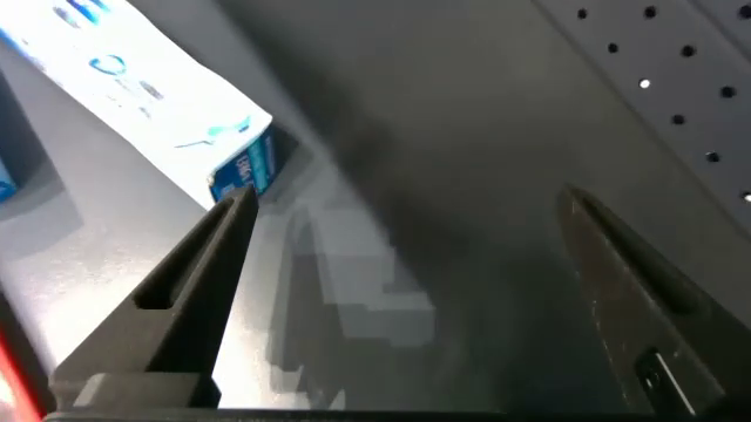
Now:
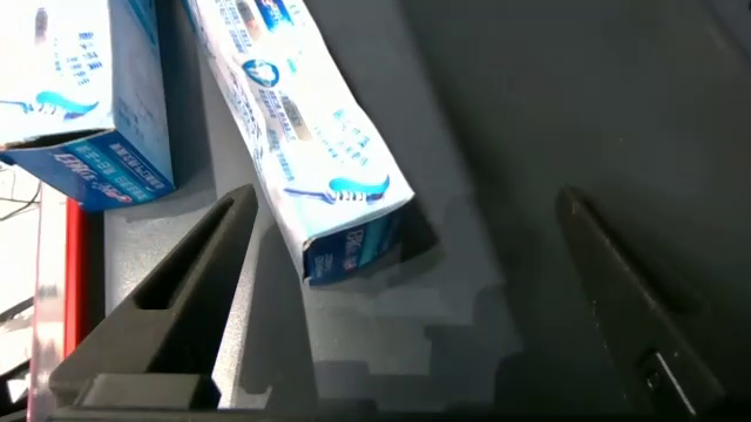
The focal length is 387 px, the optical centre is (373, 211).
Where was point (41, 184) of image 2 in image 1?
out of view
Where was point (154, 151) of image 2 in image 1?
out of view
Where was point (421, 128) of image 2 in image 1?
[241, 73]
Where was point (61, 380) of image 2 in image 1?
on the gripper
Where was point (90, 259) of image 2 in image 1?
out of view
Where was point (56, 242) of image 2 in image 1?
out of view
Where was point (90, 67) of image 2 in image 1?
out of view
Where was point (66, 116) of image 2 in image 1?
out of view
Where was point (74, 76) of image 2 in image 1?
out of view
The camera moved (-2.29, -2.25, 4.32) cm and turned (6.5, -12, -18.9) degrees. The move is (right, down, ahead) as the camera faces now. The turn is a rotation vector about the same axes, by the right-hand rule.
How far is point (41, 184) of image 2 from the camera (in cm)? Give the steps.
Same point in image 1: out of view, so can't triangulate
Estimated depth ≈ 14.1 cm
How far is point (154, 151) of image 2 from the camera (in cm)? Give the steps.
Same point in image 1: out of view, so can't triangulate
Estimated depth ≈ 13.5 cm
